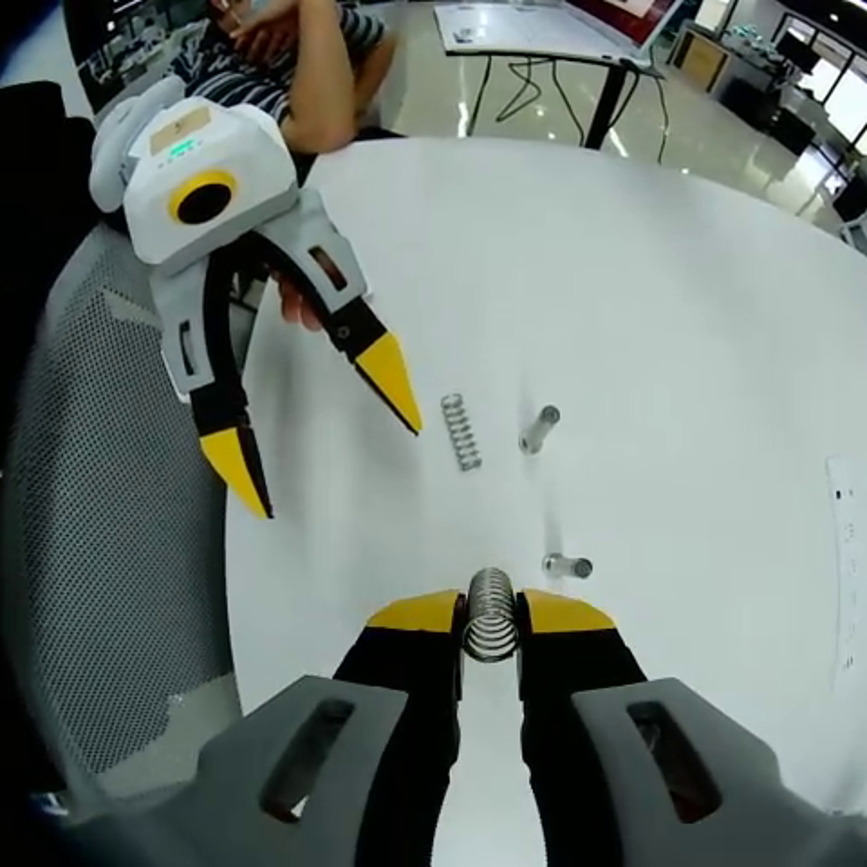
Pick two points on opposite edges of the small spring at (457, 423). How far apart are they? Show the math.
Physical size: about 5.5 cm
Edge pixels: (449, 396), (472, 469)
Size in the image = sqrt((472 - 449)^2 + (469 - 396)^2) = 77 px
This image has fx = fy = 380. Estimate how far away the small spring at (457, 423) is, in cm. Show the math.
Distance = focal length * physical size / size in the image = 380 * 5.5 / 77 = 27.1 cm
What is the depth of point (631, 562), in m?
0.245
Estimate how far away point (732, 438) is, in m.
0.285
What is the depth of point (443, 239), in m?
0.327
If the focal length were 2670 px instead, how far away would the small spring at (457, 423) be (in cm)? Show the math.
Distance = focal length * physical size / size in the image = 2670 * 5.5 / 77 = 190.7 cm
